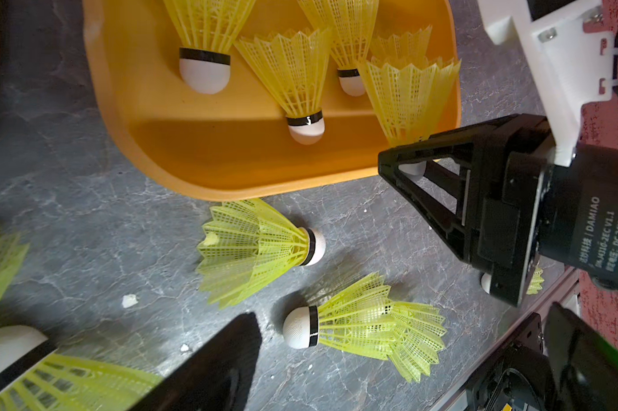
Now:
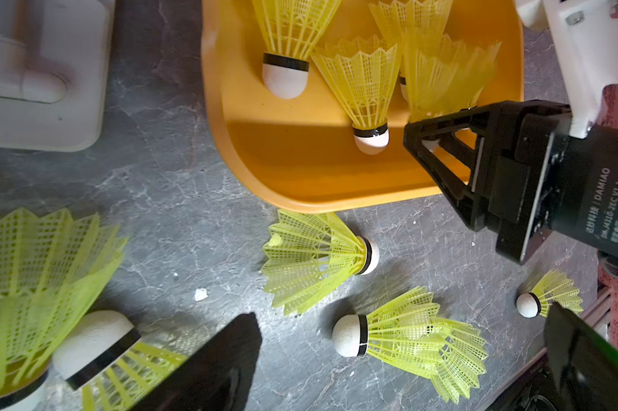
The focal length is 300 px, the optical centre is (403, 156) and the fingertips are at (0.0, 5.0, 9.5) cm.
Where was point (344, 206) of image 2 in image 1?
[274, 191]
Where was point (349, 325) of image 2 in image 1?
[298, 317]
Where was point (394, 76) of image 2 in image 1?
[322, 63]
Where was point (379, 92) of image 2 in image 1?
[306, 77]
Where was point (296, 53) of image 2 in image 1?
[214, 46]
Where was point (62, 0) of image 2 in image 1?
out of view
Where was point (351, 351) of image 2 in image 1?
[302, 342]
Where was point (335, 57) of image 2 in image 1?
[255, 48]
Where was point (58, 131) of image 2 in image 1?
out of view
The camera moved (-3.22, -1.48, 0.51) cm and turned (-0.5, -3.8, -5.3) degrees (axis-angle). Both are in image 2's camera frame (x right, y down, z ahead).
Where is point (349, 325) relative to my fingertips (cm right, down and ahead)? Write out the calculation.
In image 1: (298, 317)
Lens distortion: small
With the camera's turn undone = (298, 317) rotated by (0.5, 3.8, 5.3) degrees = (306, 301)
Parallax in x = 306 - 349 = -43 px
Pixels from centre = 306 - 403 = -97 px
Depth = (focal length * move right - pixels from centre * move ahead) / parallax = (300 * (-3.22) - (-97) * 0.51) / (-43) = (-966 - (-49.47)) / (-43) = -916.53 / (-43) = 21.3 cm
Right of the camera ~ -3.8 cm
Down from the camera ~ 11.3 cm
From the fingertips = (right, down, depth) - fingertips = (-3.8, 11.3, 21.3) - (0.0, 5.0, 9.5) = (-3.8, 6.3, 11.8) cm
Between the fingers? no
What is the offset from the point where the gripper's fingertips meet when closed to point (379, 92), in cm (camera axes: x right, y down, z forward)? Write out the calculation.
In image 1: (306, 77)
Lens distortion: small
With the camera's turn undone = (306, 77) rotated by (0.5, 3.8, 5.3) degrees = (335, 68)
Parallax in x = 335 - 379 = -44 px
Pixels from centre = 335 - 403 = -68 px
Depth = (focal length * move right - pixels from centre * move ahead) / parallax = (300 * (-3.22) - (-68) * 0.51) / (-44) = (-966 - (-34.68)) / (-44) = -931.32 / (-44) = 21.2 cm
Right of the camera ~ -1.7 cm
Down from the camera ~ -4.3 cm
From the fingertips = (right, down, depth) - fingertips = (-1.7, -4.3, 21.2) - (0.0, 5.0, 9.5) = (-1.7, -9.3, 11.7) cm
Between the fingers? no
